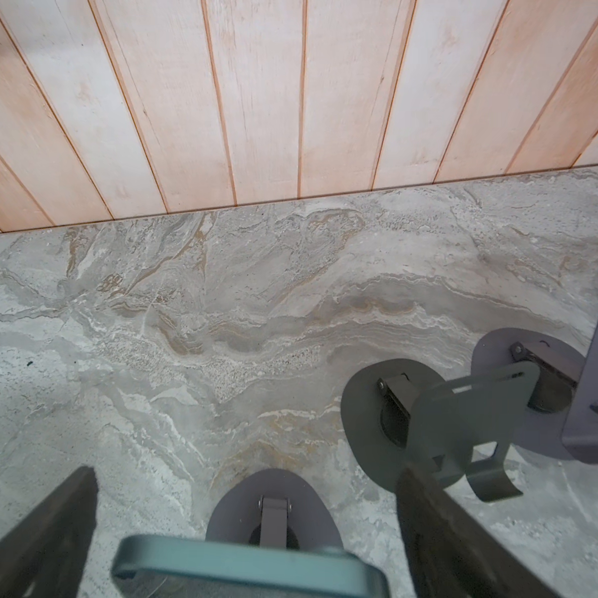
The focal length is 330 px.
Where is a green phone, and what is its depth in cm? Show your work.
Position in the image: (160, 565)
Edges: (112, 566), (373, 566)
Size in pixels = 373 - 112 = 261 px
Physical size: about 6.4 cm
Distance = focal length * physical size / size in pixels = 330 * 6.4 / 261 = 8.1 cm
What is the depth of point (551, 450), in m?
0.22
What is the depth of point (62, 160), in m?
0.32
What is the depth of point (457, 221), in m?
0.31
